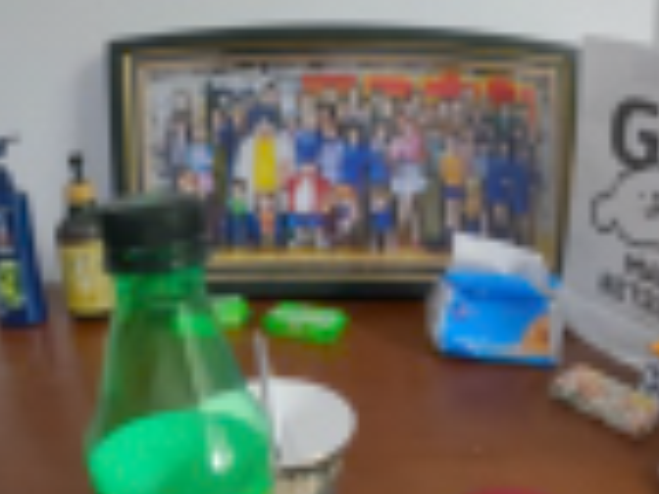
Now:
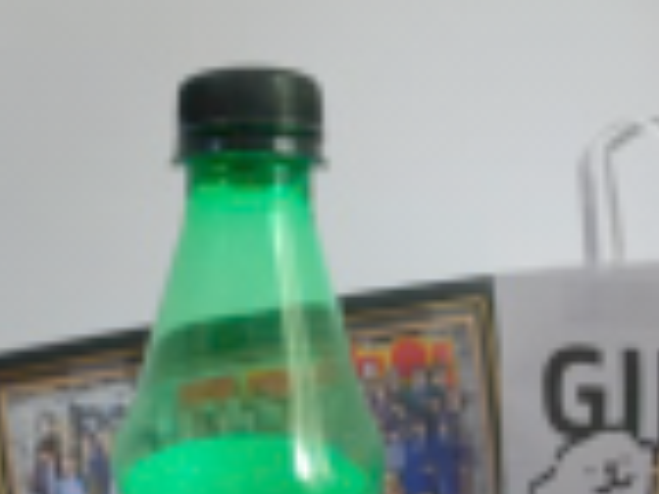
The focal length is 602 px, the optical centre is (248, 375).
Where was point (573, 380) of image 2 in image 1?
[635, 124]
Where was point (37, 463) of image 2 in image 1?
[167, 132]
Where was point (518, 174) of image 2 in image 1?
out of view
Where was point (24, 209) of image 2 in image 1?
out of view
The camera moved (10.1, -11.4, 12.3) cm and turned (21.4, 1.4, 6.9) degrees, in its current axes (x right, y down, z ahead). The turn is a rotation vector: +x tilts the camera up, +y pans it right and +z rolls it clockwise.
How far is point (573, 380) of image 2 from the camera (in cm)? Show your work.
Match in image 1: (635, 124)
Lens distortion: too large to triangulate
Depth by eye ≈ 44.3 cm
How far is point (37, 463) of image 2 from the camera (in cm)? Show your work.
Match in image 1: (167, 132)
Lens distortion: too large to triangulate
Depth by eye ≈ 65.9 cm
